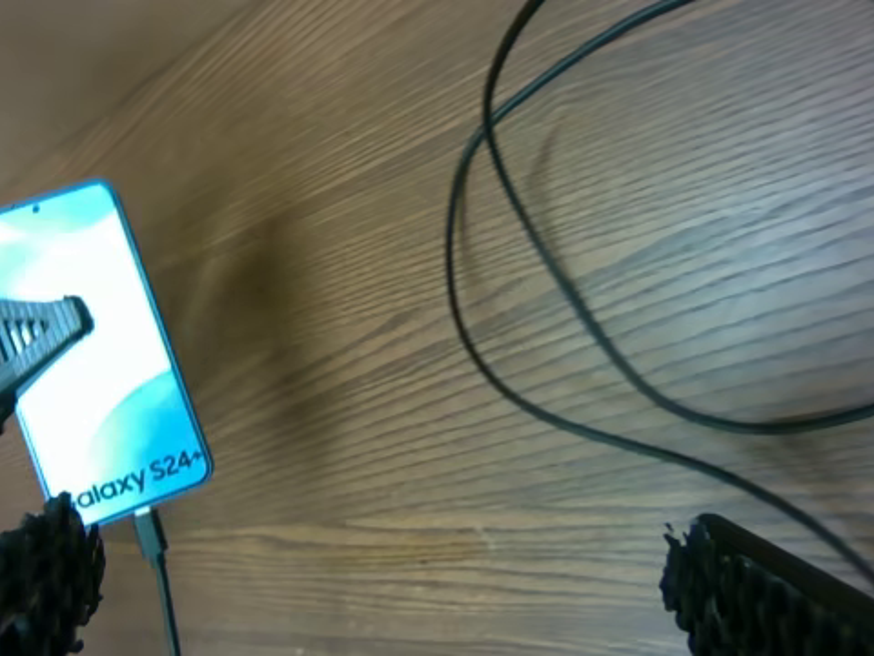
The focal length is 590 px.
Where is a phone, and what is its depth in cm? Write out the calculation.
Position in the image: (110, 427)
Opposite edges: (30, 201), (139, 507)
Size in pixels = sqrt((139 - 30)**2 + (507 - 201)**2) = 325 px
Real size ~ 15.4 cm
Distance = focal length * real size / size in pixels = 590 * 15.4 / 325 = 28.0 cm
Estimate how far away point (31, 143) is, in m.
0.567
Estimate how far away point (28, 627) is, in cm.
7.7
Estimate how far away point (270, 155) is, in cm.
42.2
